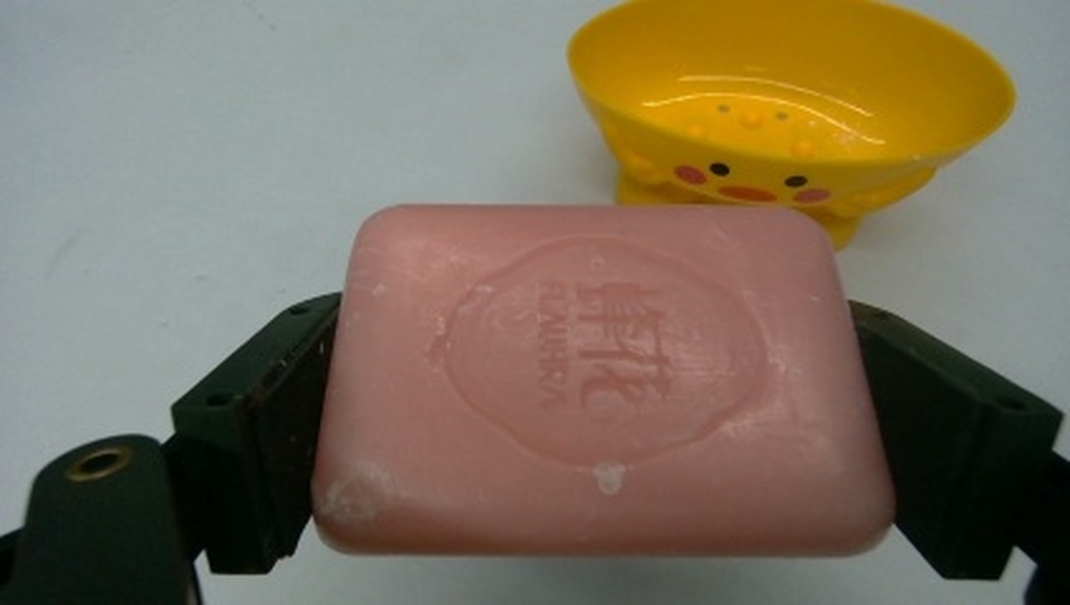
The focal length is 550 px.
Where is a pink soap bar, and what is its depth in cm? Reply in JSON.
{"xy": [599, 394], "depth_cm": 7.1}
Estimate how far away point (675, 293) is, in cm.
7.8
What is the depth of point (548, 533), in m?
0.066
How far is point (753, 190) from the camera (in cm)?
16.1
